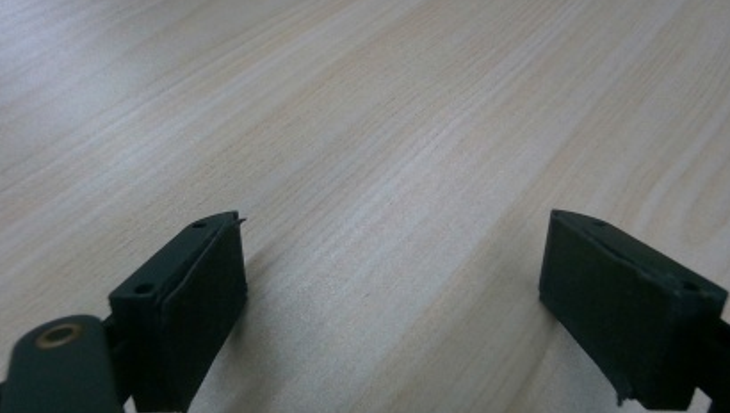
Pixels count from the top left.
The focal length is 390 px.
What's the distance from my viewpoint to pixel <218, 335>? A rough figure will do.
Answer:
7 cm
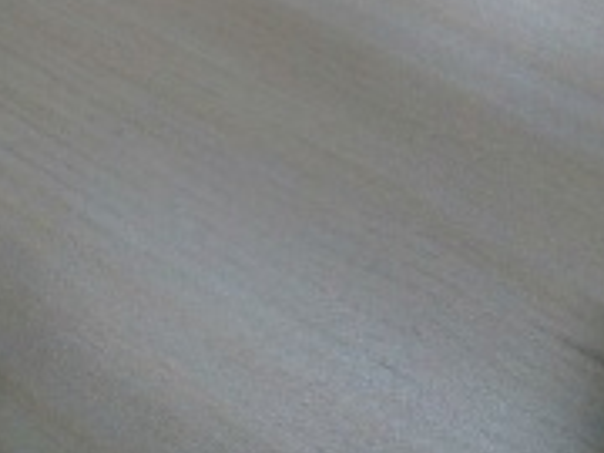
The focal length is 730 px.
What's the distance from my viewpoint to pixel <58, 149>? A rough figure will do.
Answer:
11 cm
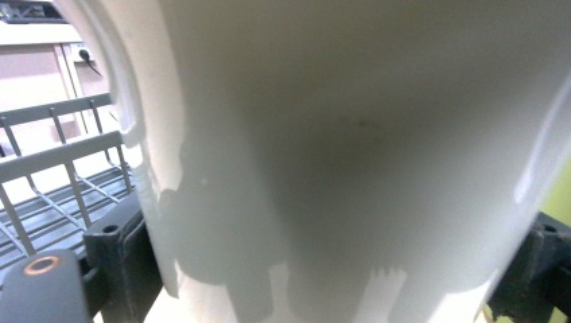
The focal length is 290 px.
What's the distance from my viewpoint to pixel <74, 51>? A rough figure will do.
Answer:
134 cm
